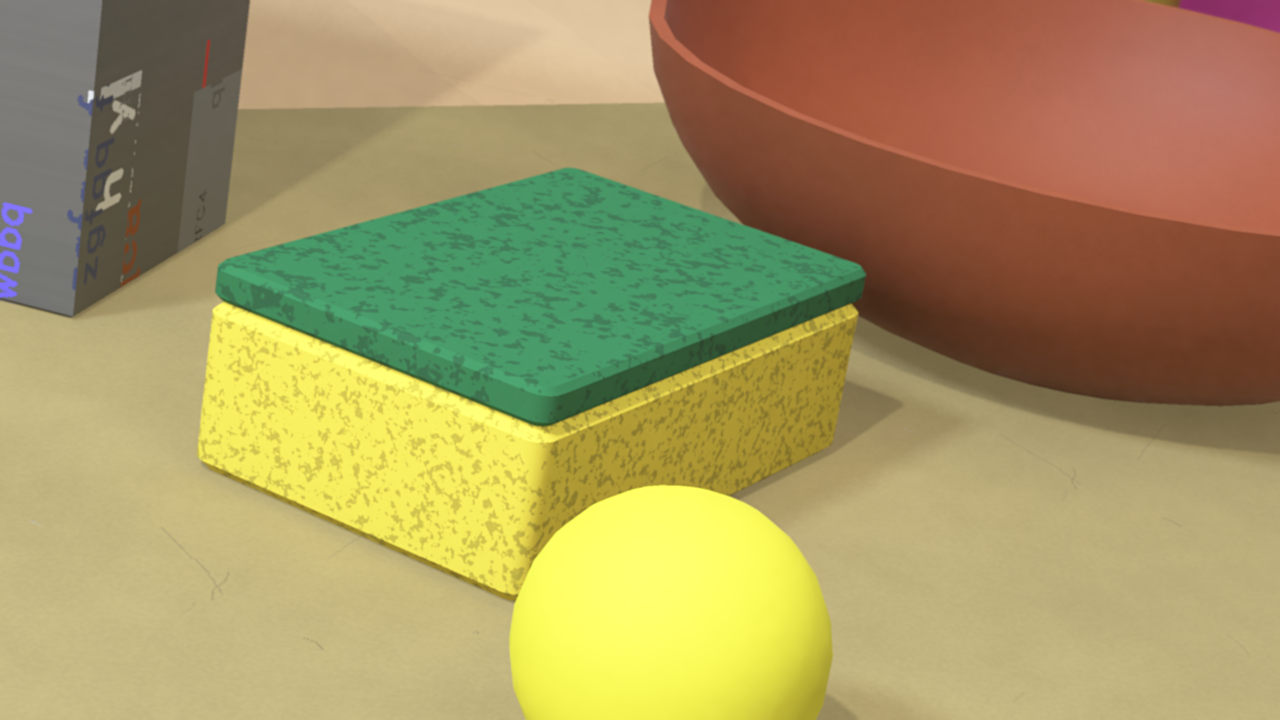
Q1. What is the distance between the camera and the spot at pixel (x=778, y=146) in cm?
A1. 46.9 cm

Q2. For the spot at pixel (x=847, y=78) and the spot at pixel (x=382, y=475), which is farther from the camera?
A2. the spot at pixel (x=847, y=78)

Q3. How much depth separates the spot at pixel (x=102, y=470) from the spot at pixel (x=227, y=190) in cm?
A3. 11.1 cm

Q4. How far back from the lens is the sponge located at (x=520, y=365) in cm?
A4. 37.7 cm

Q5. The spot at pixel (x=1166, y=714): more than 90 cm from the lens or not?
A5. no

